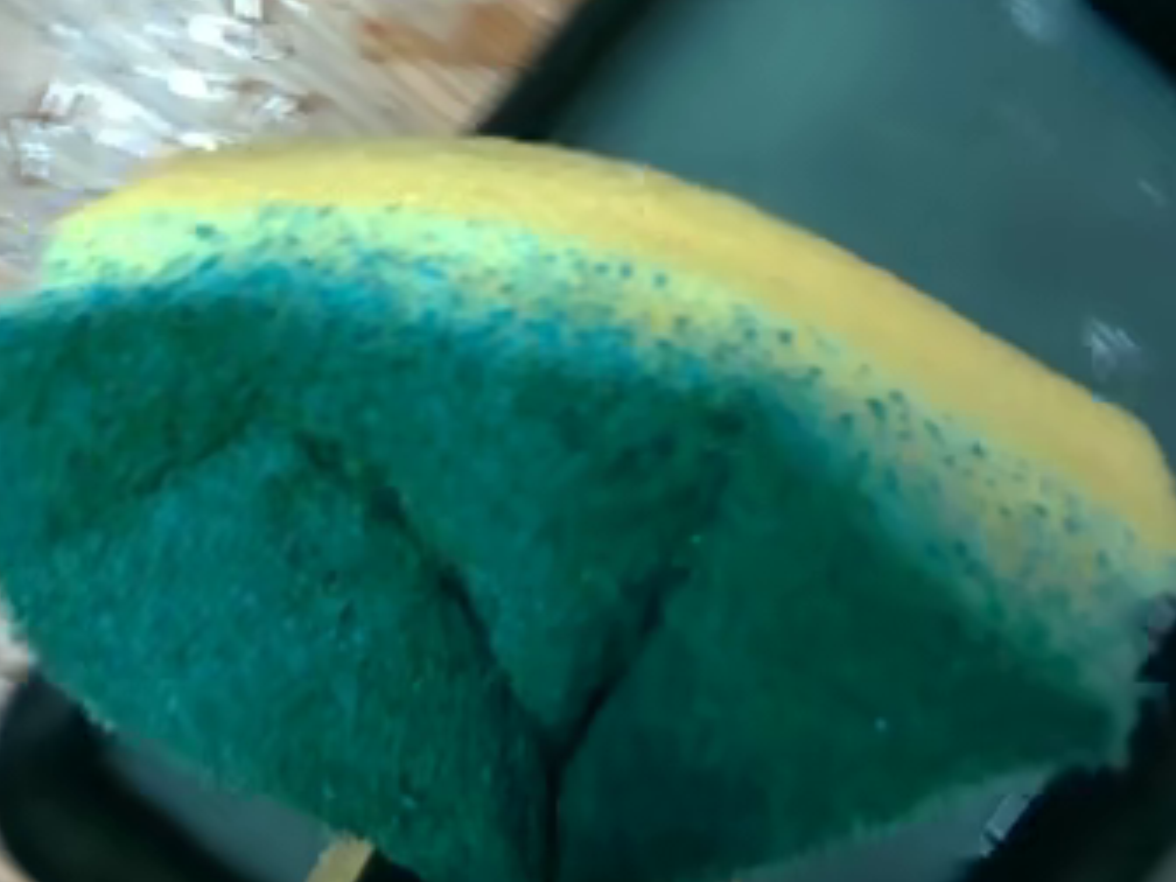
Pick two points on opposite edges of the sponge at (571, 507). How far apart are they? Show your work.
Real span ≈ 4.8 cm
Edge pixels: (339, 827), (778, 224)
Apparent span = √((778 − 339)² + (827 − 224)²) = 746 px
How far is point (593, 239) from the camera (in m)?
0.066
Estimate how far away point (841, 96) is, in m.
0.242
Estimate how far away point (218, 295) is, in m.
0.065
